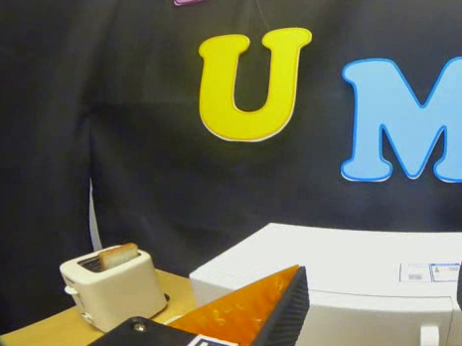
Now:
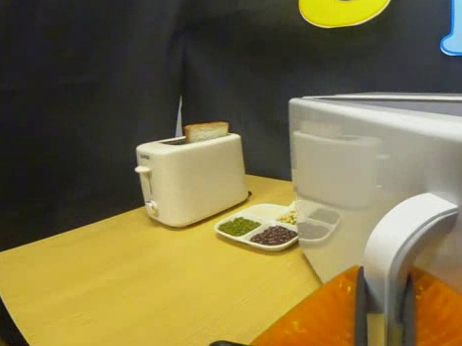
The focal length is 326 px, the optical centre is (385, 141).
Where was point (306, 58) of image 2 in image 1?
[208, 162]
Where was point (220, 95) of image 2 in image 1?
[127, 190]
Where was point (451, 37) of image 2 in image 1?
[352, 162]
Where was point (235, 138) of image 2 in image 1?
[146, 258]
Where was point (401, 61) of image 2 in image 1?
[302, 182]
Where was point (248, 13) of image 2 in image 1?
[151, 105]
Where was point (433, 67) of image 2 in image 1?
[333, 192]
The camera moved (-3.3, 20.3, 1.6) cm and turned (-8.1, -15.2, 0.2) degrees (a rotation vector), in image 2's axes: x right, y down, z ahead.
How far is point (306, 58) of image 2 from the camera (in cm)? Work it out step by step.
Match in image 1: (208, 162)
Lens distortion: too large to triangulate
Depth: about 77.9 cm
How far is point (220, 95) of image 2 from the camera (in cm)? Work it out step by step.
Match in image 1: (127, 190)
Lens distortion: too large to triangulate
Depth: about 87.6 cm
